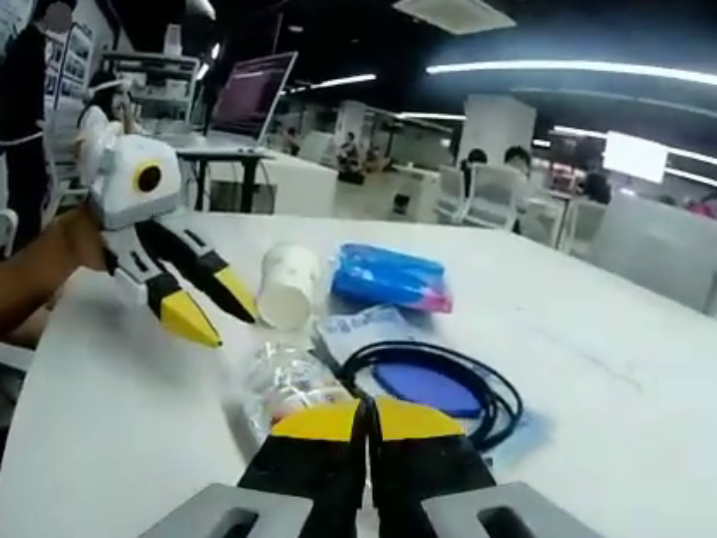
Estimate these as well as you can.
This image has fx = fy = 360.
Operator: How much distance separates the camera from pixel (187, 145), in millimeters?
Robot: 705 millimeters
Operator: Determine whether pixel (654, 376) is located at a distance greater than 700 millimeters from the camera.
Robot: No
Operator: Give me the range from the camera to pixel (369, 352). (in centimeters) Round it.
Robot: 30 centimeters
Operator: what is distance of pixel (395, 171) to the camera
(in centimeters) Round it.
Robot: 526 centimeters
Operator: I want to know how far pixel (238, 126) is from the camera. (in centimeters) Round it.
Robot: 83 centimeters
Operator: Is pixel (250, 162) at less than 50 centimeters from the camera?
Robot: No
